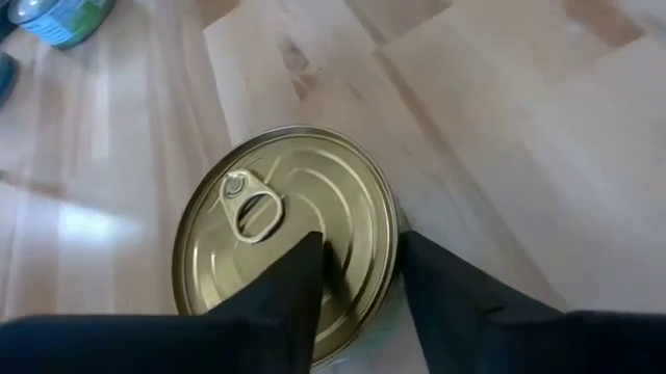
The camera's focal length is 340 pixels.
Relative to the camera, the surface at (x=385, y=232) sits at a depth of 10.2 cm.
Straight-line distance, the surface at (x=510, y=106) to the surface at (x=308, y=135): 8.1 cm.
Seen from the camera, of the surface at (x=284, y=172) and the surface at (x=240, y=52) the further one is the surface at (x=240, y=52).
